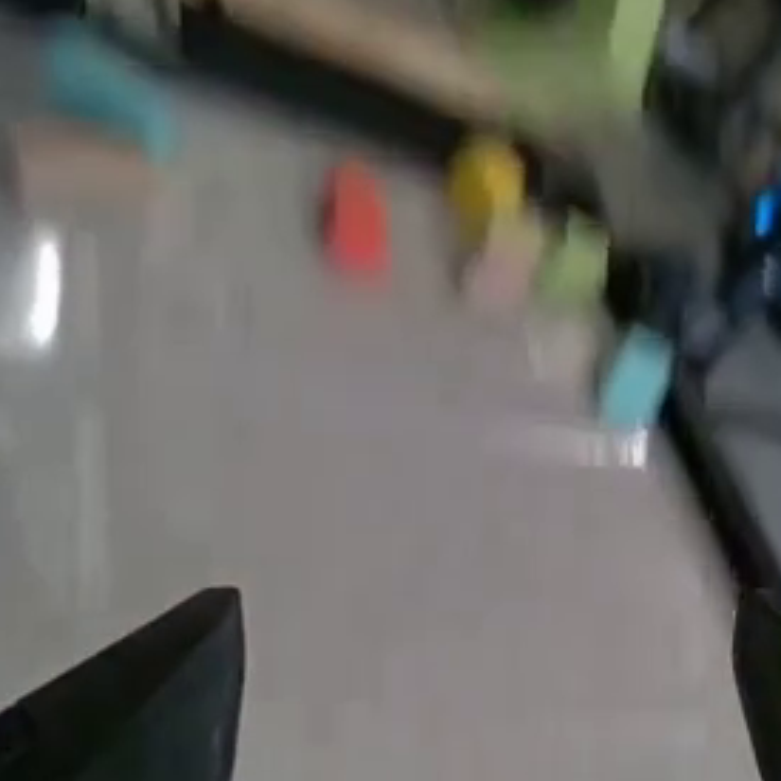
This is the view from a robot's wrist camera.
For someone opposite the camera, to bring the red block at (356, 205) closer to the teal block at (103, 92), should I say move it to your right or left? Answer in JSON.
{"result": "right"}
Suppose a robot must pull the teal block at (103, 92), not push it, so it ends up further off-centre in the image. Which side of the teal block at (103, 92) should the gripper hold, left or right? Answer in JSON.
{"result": "left"}
